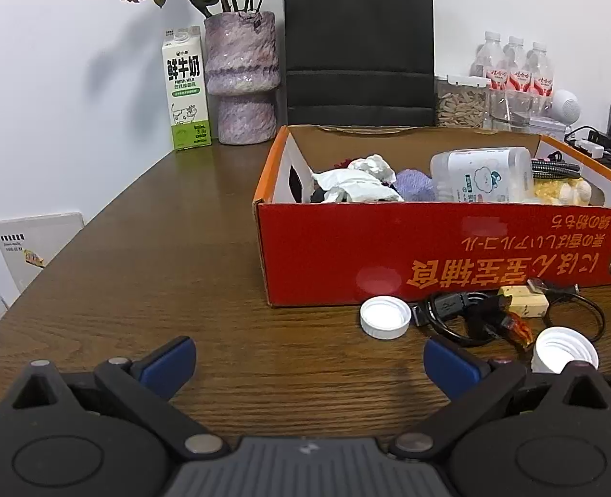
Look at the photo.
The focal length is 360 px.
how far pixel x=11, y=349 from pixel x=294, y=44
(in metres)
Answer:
~0.581 m
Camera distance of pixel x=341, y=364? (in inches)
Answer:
~7.5 in
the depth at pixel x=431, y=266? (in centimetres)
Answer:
~20.9 cm
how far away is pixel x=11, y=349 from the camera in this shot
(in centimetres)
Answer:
~19.5 cm
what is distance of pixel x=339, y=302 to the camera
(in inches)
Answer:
~8.9 in
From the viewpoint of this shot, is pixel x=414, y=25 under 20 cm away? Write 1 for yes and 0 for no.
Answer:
0
